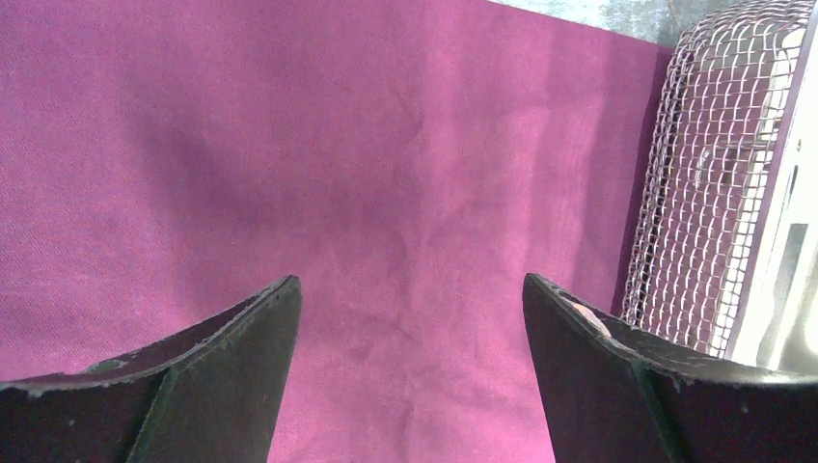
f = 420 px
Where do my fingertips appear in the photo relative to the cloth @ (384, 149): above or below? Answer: Below.
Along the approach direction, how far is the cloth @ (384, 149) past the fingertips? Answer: 0.053 m.
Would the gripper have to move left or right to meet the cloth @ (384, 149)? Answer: Left.
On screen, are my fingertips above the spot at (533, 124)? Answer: No.
